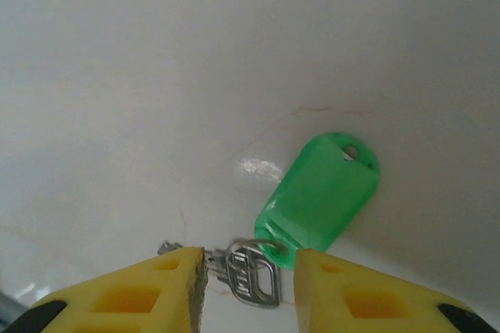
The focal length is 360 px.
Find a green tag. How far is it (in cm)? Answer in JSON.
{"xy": [331, 181], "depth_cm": 9.7}
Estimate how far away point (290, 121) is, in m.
0.10
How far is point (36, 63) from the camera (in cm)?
14.8
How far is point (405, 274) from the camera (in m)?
0.10
